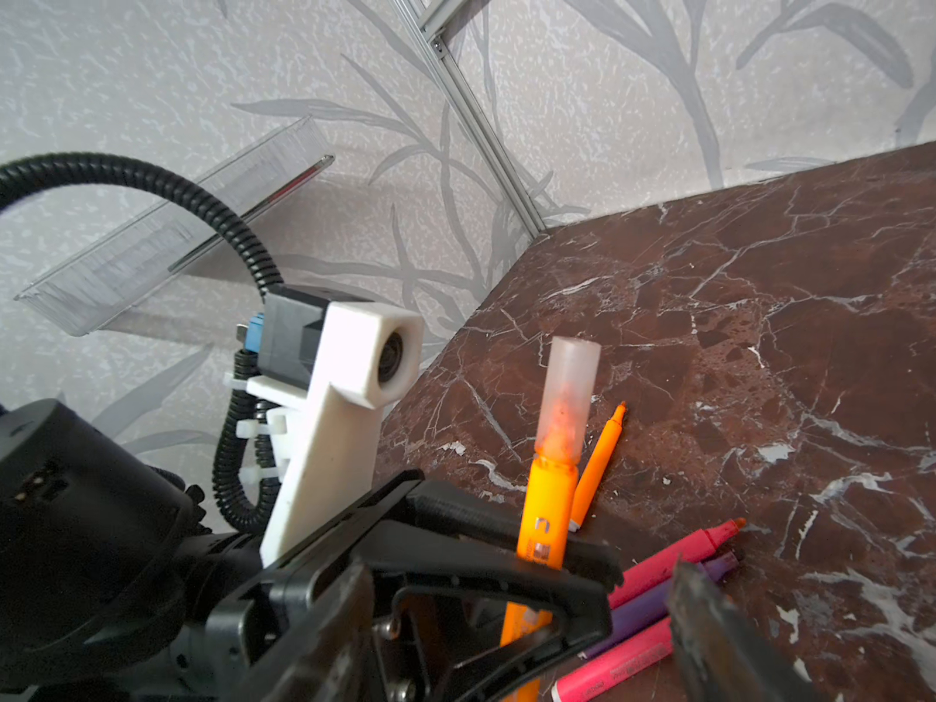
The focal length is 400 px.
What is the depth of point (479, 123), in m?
0.774
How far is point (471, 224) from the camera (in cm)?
80.9
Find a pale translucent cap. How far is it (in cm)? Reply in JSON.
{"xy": [571, 369], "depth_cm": 12.1}
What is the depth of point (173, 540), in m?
0.148
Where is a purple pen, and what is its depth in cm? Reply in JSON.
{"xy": [645, 608], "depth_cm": 25.0}
